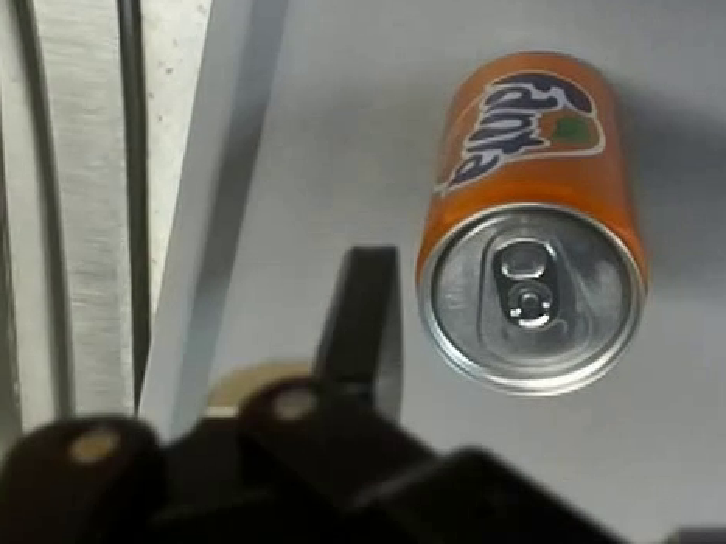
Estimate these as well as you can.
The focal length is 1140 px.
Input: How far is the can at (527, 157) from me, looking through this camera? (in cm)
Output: 27.3 centimeters
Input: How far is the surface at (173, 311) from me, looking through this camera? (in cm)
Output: 38.7 centimeters
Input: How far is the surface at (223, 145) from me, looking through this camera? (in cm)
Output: 35.3 centimeters
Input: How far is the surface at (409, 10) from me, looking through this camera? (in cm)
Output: 33.9 centimeters
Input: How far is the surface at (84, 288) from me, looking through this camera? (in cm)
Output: 40.3 centimeters
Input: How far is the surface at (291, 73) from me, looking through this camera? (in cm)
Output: 35.3 centimeters
